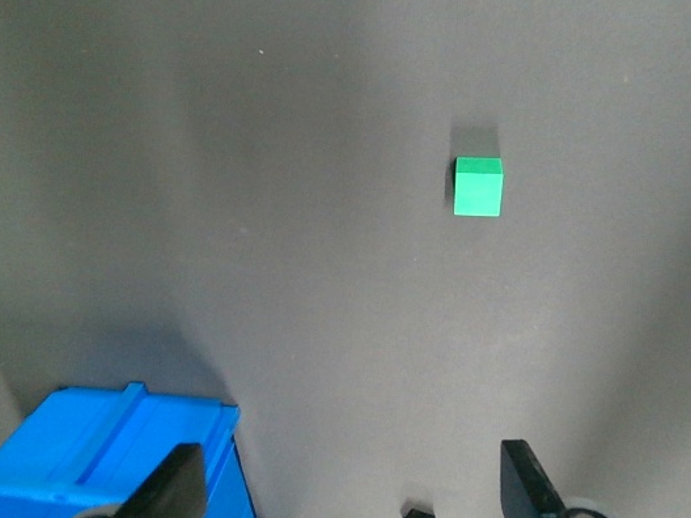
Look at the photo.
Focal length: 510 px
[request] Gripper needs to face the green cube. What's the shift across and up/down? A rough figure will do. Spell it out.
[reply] Right three inches, up five inches
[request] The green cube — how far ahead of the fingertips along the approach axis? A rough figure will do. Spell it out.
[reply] Nine inches
